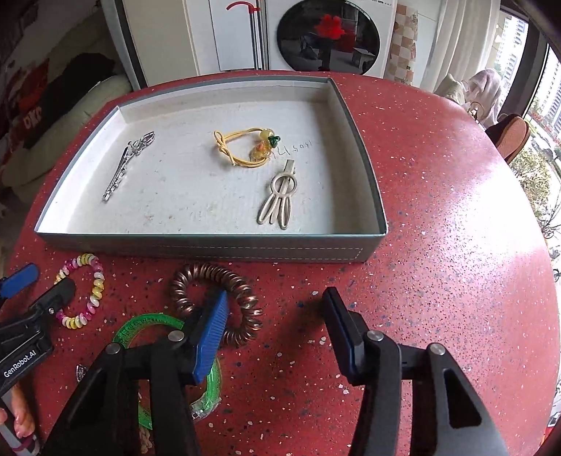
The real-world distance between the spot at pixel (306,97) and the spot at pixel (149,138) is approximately 19 centimetres.
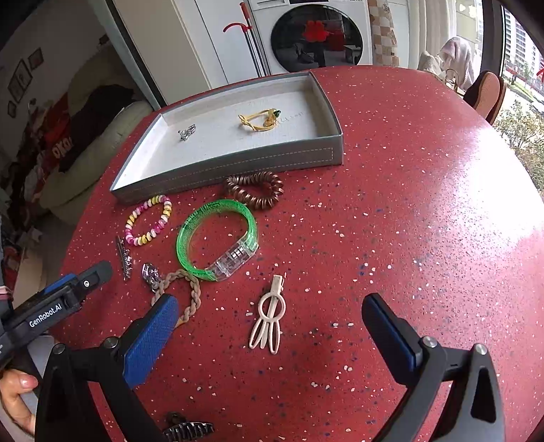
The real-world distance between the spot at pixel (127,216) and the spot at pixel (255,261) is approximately 20 centimetres.
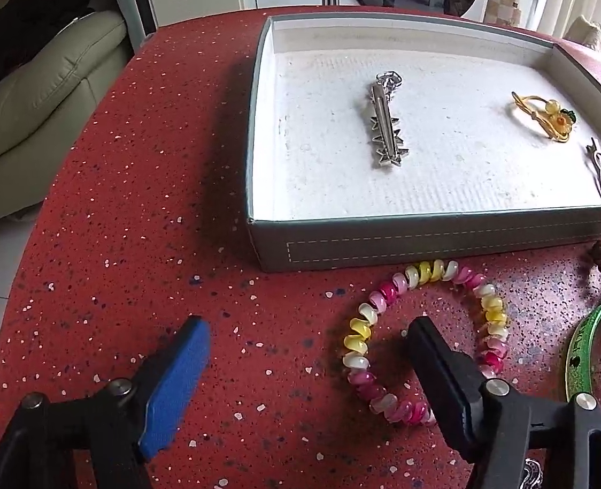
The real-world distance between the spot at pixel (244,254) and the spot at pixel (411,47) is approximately 23 centimetres.
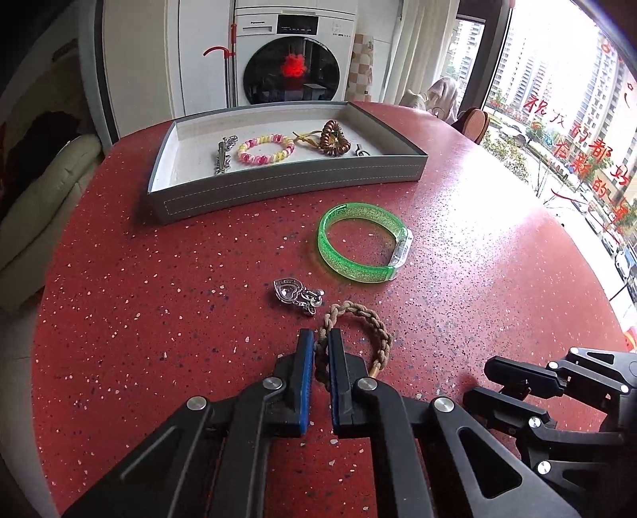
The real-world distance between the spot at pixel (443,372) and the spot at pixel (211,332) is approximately 15 centimetres.
